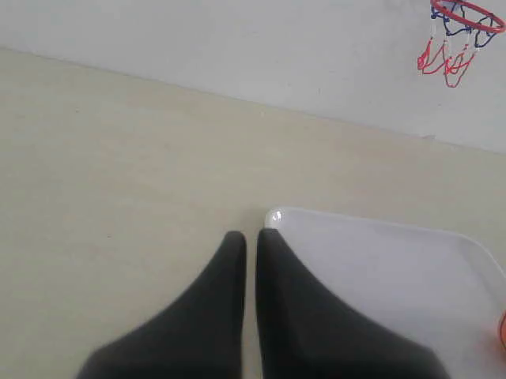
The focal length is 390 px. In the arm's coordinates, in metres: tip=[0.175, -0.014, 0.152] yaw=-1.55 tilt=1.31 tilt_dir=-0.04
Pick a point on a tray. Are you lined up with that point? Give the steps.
Tray: pixel (380, 261)
Where the gripper would land if lowered straight down: below the picture
Offset right in the picture ≈ 0.179 m
Offset up in the picture ≈ 0.197 m
Picture right, in the arm's axes = (cos(yaw), sin(yaw)) = (cos(-1.55), sin(-1.55)) = (0.021, -1.000)
Picture up, in the arm's axes = (-sin(yaw), cos(yaw)) = (1.000, 0.021)
Move = offset right × picture right + offset up × picture up = 0.179 × (0.021, -1.000) + 0.197 × (1.000, 0.021) = (0.201, -0.175) m
Goal = tip + move = (0.175, -0.014) + (0.201, -0.175) = (0.376, -0.189) m
Distance to move = √(0.201² + (-0.175)²) = 0.267 m
Lined up (within 0.02 m)? 0.267 ≥ 0.02, so no
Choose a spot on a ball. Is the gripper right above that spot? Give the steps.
Ball: pixel (503, 332)
Where the gripper would land if lowered straight down: below the picture
Offset right in the picture ≈ 0.268 m
Offset up in the picture ≈ 0.120 m
Picture right, in the arm's axes = (cos(yaw), sin(yaw)) = (cos(-1.55), sin(-1.55)) = (0.021, -1.000)
Picture up, in the arm's axes = (-sin(yaw), cos(yaw)) = (1.000, 0.021)
Move = offset right × picture right + offset up × picture up = 0.268 × (0.021, -1.000) + 0.120 × (1.000, 0.021) = (0.126, -0.265) m
Goal = tip + move = (0.175, -0.014) + (0.126, -0.265) = (0.301, -0.279) m
Distance to move = √(0.126² + (-0.265)²) = 0.293 m
Lined up (within 0.02 m)? 0.293 ≥ 0.02, so no
